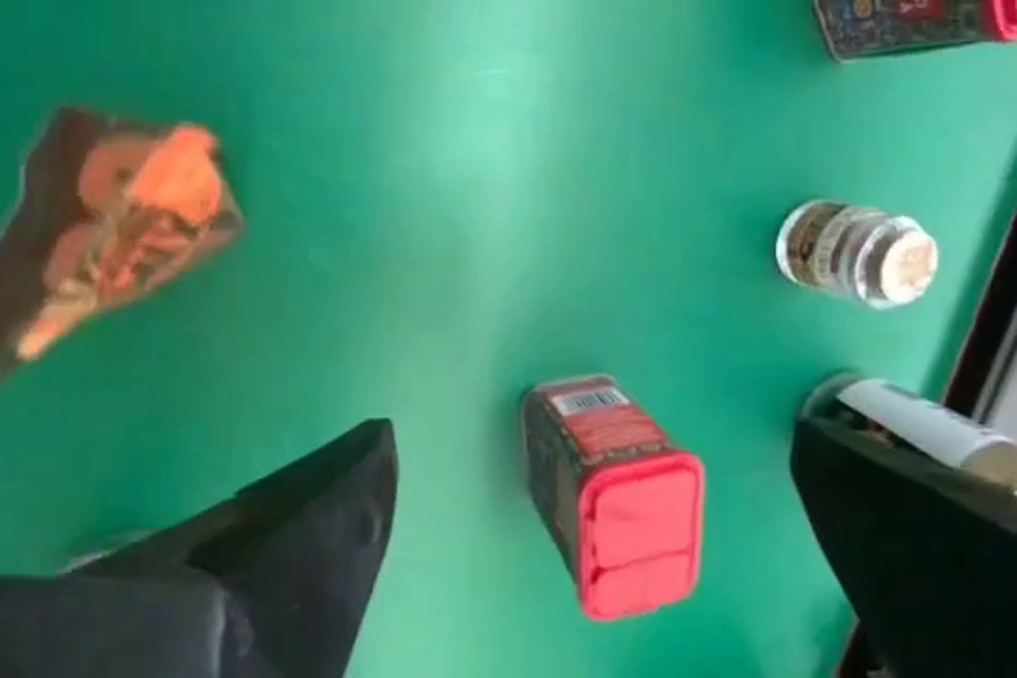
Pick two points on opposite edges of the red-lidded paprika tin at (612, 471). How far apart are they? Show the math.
Actual span ≈ 10.0 cm
Opposite edges: (571, 379), (671, 601)
Span in pixels = √((671 - 571)² + (601 - 379)²) = 243 px
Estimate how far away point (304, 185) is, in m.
0.227
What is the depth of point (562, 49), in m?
0.236
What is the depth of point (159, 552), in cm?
6.0
